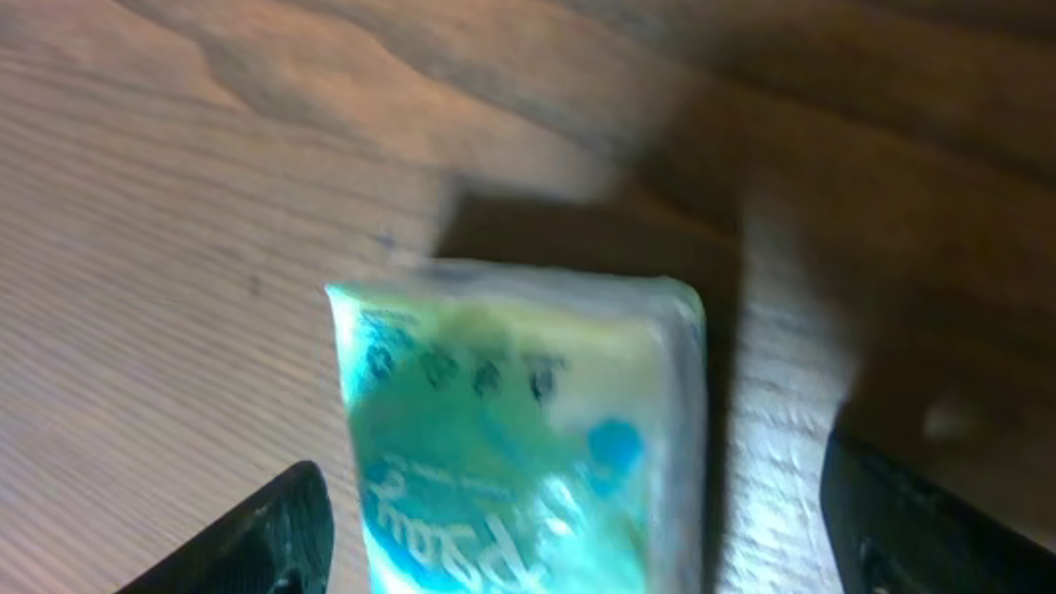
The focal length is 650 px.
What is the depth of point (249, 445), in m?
0.151
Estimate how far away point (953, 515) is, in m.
0.068
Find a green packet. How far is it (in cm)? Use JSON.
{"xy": [523, 392], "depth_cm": 8.2}
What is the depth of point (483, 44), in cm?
10.2
